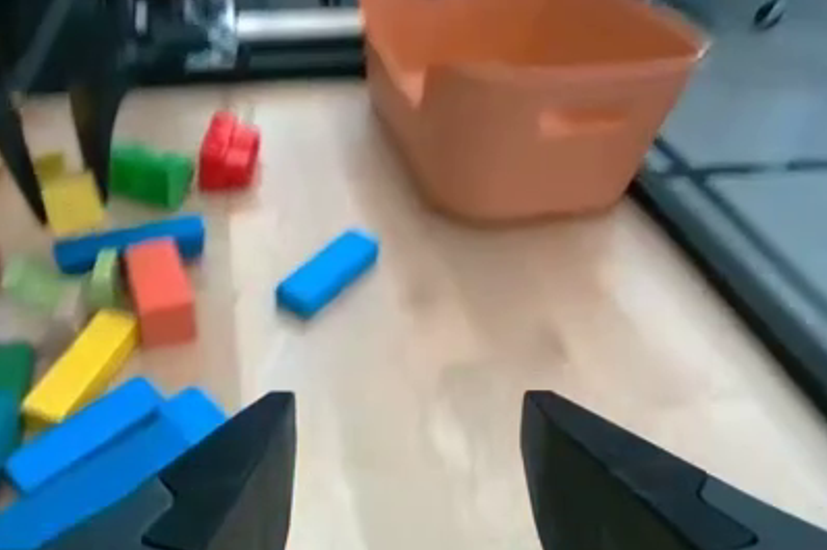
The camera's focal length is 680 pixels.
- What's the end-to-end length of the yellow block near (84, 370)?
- ~77 mm
